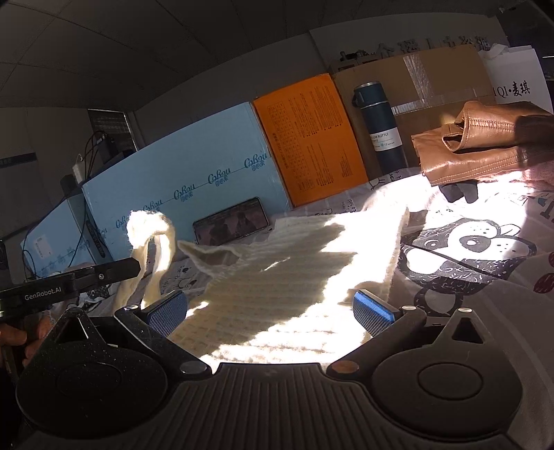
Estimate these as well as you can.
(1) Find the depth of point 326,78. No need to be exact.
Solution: 50 cm
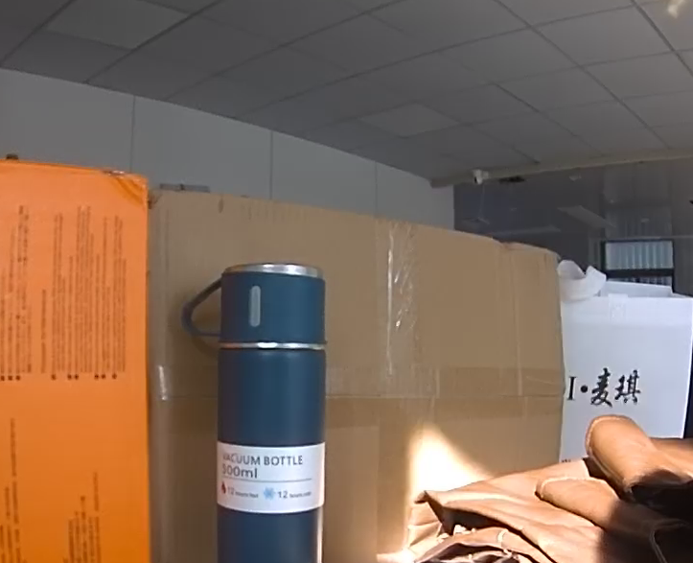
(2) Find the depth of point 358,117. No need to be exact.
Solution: 486 cm
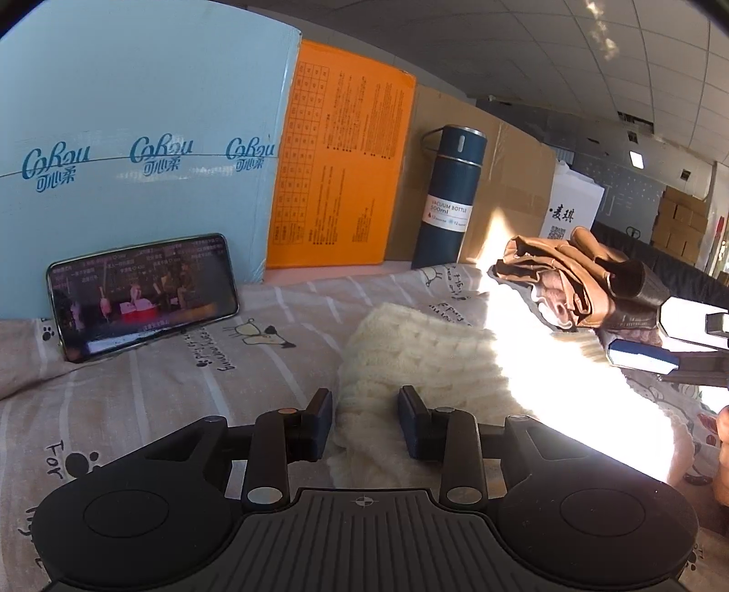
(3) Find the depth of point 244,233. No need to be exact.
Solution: 30 cm
